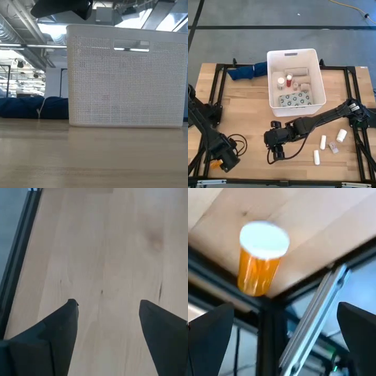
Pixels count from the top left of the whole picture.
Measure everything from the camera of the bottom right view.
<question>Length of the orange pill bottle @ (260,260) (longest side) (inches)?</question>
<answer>3.3</answer>
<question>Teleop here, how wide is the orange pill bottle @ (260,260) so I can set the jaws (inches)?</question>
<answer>1.7</answer>
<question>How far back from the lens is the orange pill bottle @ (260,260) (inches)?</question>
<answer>6.8</answer>
